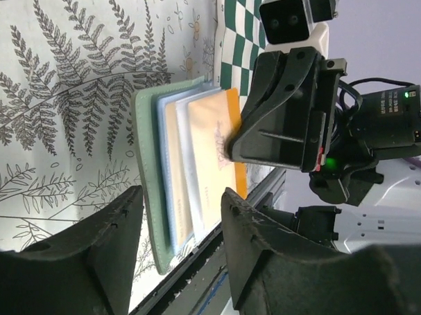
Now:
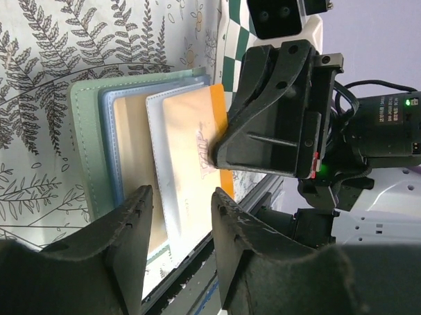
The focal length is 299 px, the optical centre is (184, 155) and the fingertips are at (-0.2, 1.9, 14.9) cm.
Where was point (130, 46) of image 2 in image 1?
[134, 56]
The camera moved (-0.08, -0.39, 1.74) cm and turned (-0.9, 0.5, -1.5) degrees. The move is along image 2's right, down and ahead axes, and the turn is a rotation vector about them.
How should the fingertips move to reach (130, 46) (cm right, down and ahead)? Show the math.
Match in image 1: (134, 56)
Lens distortion: small
With the camera's turn undone = (134, 56) rotated by (0.9, -0.5, 1.5) degrees = (134, 49)
Shift in x = 134 − 130 = 4 px, too small to triangulate
Depth ≈ 18.1 cm
Right of the camera = (x − centre x) × depth ÷ focal length = (130 − 184) × 18.1 ÷ 299 = -3.3 cm
Down from the camera = (y − centre y) × depth ÷ focal length = (46 − 155) × 18.1 ÷ 299 = -6.6 cm
From the fingertips = (right, down, depth) − fingertips = (-3.3, -6.6, 18.1) − (-0.2, 1.9, 14.9) = (-3.1, -8.5, 3.2) cm
Between the fingers? no
